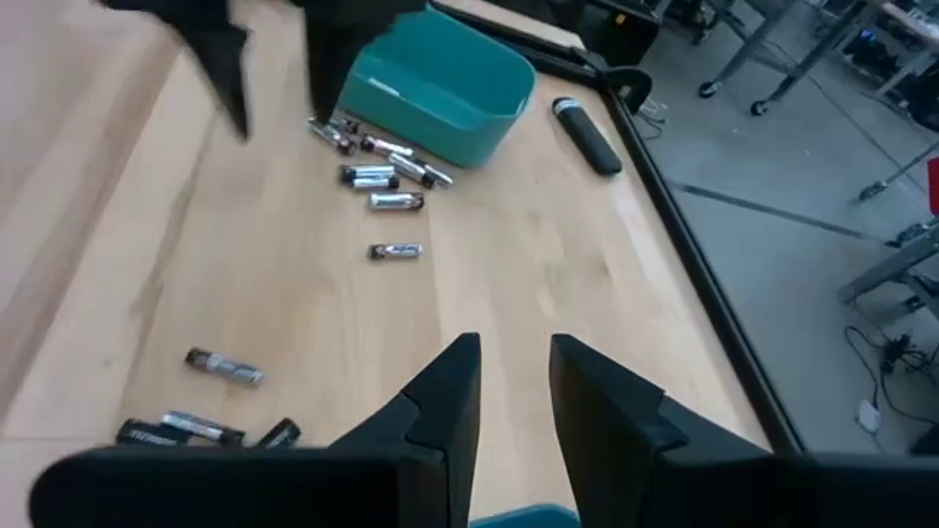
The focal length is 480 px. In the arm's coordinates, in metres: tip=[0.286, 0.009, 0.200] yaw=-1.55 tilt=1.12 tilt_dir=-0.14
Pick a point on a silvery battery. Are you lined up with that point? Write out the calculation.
Silvery battery: pixel (383, 200)
Spot straight below the gripper: below the picture
Gap right in the picture ~ -0.028 m
Gap up in the picture ~ 0.258 m
Picture right, in the arm's axes = (cos(yaw), sin(yaw)) = (cos(-1.55), sin(-1.55)) = (0.021, -1.000)
Picture up, in the arm's axes = (-sin(yaw), cos(yaw)) = (1.000, 0.021)
Move = gap right * picture right + gap up * picture up = -0.028 * (0.021, -1.000) + 0.258 * (1.000, 0.021) = (0.257, 0.033) m
Goal = tip + move = (0.286, 0.009) + (0.257, 0.033) = (0.543, 0.042) m
Length of the move = sqrt(0.257**2 + 0.033**2) = 0.259 m
Lined up (within 0.02 m)? 0.259 >= 0.02, so no
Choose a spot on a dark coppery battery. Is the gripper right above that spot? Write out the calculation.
Dark coppery battery: pixel (138, 433)
Spot straight below the gripper: below the picture
Gap right in the picture ~ -0.127 m
Gap up in the picture ~ 0.039 m
Picture right, in the arm's axes = (cos(yaw), sin(yaw)) = (cos(-1.55), sin(-1.55)) = (0.021, -1.000)
Picture up, in the arm's axes = (-sin(yaw), cos(yaw)) = (1.000, 0.021)
Move = gap right * picture right + gap up * picture up = -0.127 * (0.021, -1.000) + 0.039 * (1.000, 0.021) = (0.036, 0.128) m
Goal = tip + move = (0.286, 0.009) + (0.036, 0.128) = (0.322, 0.137) m
Length of the move = sqrt(0.036**2 + 0.128**2) = 0.133 m
Lined up (within 0.02 m)? 0.133 >= 0.02, so no
